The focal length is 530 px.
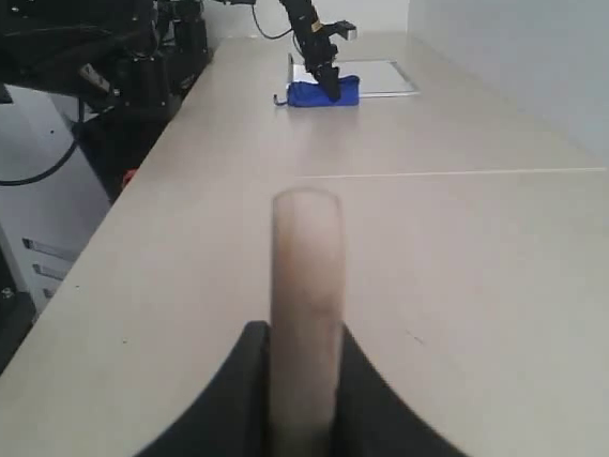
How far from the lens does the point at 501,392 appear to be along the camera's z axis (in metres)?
0.41

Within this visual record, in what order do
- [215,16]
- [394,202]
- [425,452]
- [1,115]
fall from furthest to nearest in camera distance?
[215,16] > [1,115] > [394,202] > [425,452]

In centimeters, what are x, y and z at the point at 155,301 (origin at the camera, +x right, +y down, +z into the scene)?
(-14.5, 7.1, 51.3)

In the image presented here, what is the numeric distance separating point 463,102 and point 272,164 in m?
0.50

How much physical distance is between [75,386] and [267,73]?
44.09 inches

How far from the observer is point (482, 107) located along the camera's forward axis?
105.6 centimetres

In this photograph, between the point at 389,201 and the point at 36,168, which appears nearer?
the point at 389,201

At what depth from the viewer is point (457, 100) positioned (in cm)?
111.5

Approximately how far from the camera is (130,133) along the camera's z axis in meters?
1.13

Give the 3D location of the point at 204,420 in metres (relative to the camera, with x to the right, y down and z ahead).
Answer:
(-0.015, 0.028, 0.079)

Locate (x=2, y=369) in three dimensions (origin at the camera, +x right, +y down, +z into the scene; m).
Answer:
(-0.246, 0.115, 0.431)

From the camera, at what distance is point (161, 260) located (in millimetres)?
578

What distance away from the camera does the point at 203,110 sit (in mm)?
1098

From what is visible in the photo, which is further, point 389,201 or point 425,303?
point 389,201

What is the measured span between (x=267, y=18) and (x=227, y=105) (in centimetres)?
89.1

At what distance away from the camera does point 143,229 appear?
2.099ft

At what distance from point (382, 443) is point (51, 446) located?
36.9 centimetres

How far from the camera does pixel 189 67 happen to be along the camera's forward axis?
4.819 ft

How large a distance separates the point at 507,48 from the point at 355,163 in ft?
1.61

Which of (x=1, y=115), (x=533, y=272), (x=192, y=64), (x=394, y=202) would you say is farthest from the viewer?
(x=192, y=64)

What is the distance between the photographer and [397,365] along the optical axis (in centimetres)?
43.2
